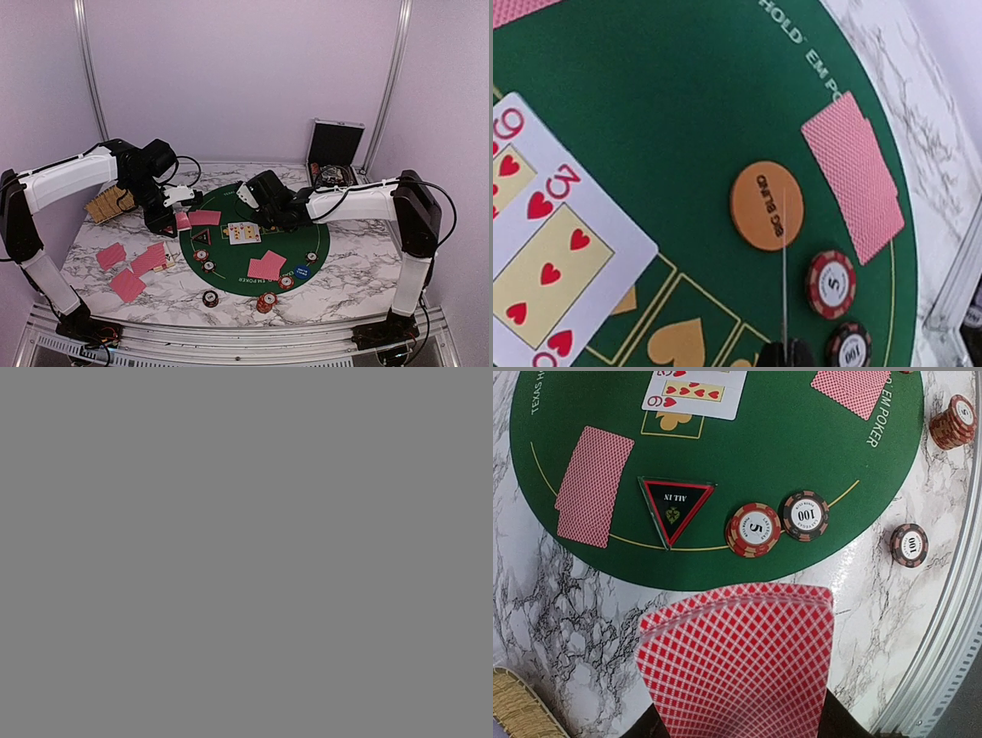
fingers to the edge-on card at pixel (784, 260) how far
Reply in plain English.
5.2 inches away.

